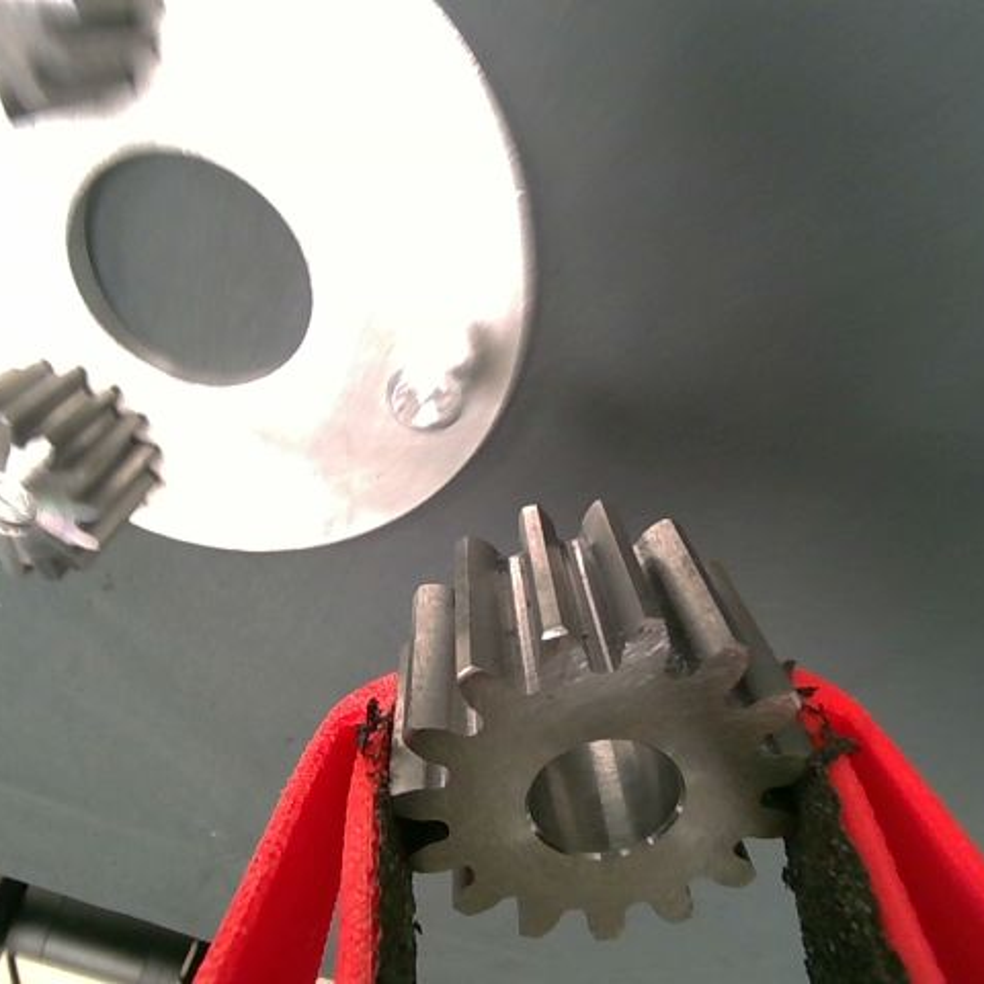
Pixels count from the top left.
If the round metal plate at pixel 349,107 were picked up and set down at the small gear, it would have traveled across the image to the right.
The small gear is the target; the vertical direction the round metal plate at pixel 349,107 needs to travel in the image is down.
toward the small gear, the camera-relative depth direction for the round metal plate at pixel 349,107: closer
